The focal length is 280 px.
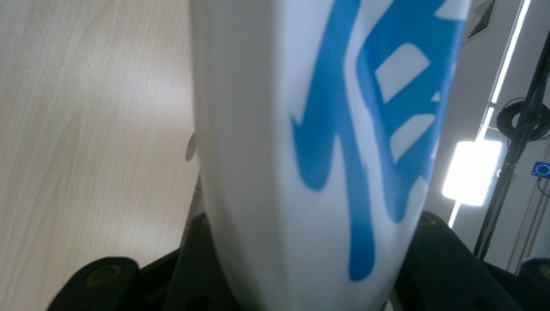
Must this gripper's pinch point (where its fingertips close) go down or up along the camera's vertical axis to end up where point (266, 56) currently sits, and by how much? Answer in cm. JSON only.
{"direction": "up", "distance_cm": 2.3}

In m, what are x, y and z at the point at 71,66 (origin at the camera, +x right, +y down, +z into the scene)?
(-0.123, -0.054, 0.170)

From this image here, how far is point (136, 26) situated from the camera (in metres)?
0.223

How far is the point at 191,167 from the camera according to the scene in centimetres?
47.3

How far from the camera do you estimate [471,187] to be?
1677 millimetres

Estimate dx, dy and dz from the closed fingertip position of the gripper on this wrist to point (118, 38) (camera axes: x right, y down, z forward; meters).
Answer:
(-0.123, -0.093, 0.093)

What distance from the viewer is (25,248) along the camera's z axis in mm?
172

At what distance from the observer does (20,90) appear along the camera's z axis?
0.142 metres

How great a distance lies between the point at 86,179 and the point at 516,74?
237.6cm

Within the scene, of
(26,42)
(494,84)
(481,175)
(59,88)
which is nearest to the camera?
(26,42)

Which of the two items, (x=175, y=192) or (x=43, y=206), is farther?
(x=175, y=192)

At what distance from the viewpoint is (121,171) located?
25.9 cm

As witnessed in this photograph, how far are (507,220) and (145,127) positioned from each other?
224.2cm

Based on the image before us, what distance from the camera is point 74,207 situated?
20.7 cm

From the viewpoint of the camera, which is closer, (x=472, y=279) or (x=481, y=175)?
(x=472, y=279)

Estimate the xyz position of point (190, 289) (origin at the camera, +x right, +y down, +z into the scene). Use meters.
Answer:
(-0.018, 0.029, 0.061)

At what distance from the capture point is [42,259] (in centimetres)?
18.9

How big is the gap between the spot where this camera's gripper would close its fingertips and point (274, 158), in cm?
6.2

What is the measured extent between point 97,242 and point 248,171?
0.262m

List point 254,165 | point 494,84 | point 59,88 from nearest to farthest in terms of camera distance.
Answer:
point 254,165 < point 59,88 < point 494,84

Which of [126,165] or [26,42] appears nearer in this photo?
[26,42]

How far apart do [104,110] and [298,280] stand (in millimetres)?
211

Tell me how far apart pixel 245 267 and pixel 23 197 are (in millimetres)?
173

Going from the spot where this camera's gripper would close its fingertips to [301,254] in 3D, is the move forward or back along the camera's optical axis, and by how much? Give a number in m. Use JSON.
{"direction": "back", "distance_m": 0.056}

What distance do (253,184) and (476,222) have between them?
2114 millimetres

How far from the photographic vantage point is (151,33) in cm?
24.6

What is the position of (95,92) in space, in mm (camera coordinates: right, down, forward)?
(-125, -44, 196)
